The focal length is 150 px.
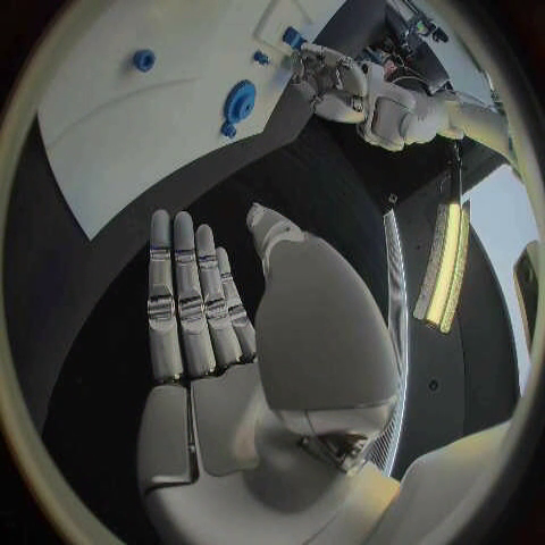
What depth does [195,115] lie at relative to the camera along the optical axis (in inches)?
5.62

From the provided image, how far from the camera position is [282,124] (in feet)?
1.33

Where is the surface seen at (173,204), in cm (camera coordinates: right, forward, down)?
(-18.0, 24.9, -10.2)

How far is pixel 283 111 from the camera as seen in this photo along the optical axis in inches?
13.40

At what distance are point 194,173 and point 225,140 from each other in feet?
0.25

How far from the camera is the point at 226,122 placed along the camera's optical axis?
0.654 ft

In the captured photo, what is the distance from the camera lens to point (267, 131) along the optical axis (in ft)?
1.21

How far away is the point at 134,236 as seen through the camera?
0.19 meters

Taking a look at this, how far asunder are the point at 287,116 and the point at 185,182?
1.218 feet

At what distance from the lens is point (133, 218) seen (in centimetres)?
16.8

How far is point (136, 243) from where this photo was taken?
0.685 feet

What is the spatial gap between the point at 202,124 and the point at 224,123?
0.05 m

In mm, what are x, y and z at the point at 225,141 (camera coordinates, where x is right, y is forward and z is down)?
(-80, 243, -198)

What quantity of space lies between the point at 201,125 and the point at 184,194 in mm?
128

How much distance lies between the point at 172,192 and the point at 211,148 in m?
0.09

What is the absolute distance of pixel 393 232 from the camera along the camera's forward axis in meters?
1.61

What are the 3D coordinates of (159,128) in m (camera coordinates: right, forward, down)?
(-0.118, 0.114, -0.125)
